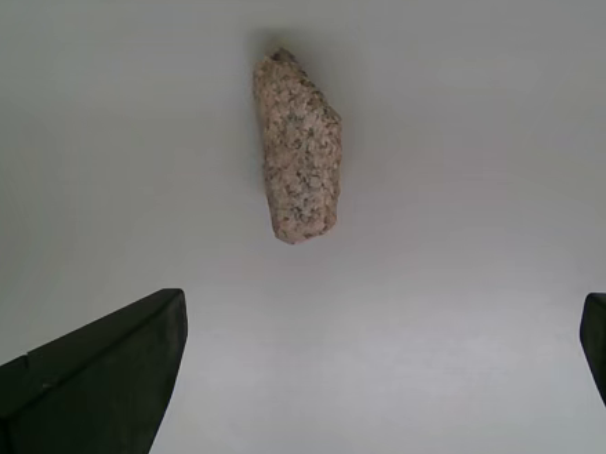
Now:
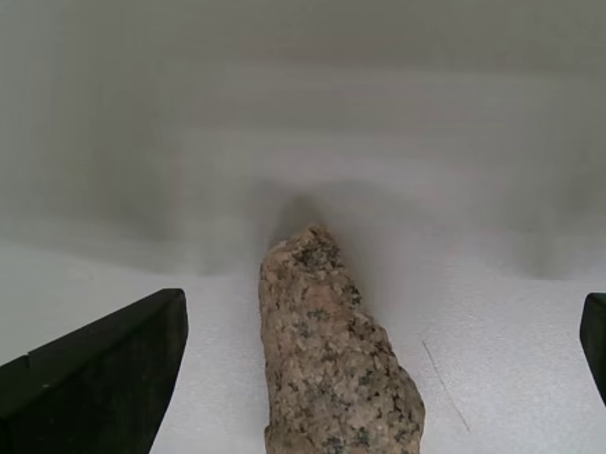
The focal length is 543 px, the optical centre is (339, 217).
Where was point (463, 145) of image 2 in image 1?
[360, 0]
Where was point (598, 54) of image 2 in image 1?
out of view
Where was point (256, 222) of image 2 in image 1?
[248, 52]
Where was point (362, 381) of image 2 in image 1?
[308, 104]
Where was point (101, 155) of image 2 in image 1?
[159, 17]
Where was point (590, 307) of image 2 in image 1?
on the gripper
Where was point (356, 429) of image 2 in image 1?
[307, 130]
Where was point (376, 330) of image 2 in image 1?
[315, 87]
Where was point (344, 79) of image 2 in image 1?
out of view
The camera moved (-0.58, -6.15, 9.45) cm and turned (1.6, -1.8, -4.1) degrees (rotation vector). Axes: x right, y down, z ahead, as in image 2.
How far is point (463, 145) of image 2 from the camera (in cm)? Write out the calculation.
In image 1: (360, 0)
Lens distortion: small
With the camera's turn undone = (360, 0) rotated by (-1.6, 1.8, 4.1) degrees = (392, 20)
Parallax in y = 20 - 145 = -125 px
Pixels from centre = 20 - 217 = -197 px
Depth = (focal length * move down - pixels from centre * move ahead) / parallax = (543 * (-6.15) - (-197) * 9.45) / (-125) = (-3339.45 - (-1861.65)) / (-125) = -1477.8 / (-125) = 11.8 cm
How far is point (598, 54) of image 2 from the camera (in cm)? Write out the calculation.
In image 1: out of view, so can't triangulate
Estimated depth ~ 11.0 cm
